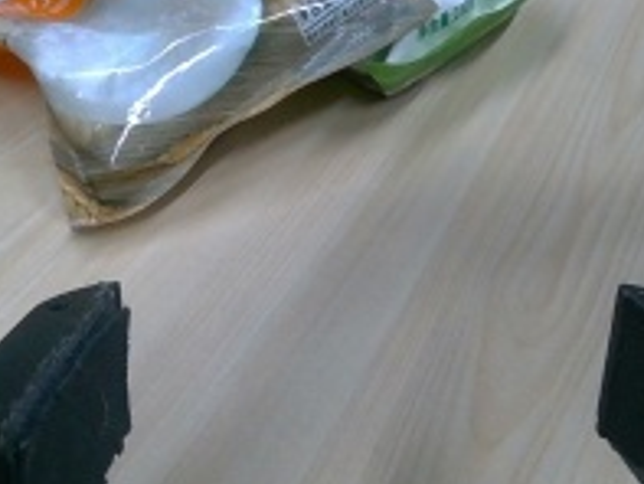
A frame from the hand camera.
Which has more distance from the camera: point [86, 40] or point [338, 459]? Answer in JSON.

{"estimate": "point [86, 40]"}

How far does the camera sit from the plastic bags seen at [171, 27] (mm)? Answer in JSON.

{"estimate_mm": 246}

Estimate the camera's range to point [367, 67]. Give it in mm. Answer in JSON.

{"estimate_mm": 262}

Now determine: point [119, 8] or point [138, 266], which is farther from the camera? Answer in JSON.

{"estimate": "point [119, 8]"}

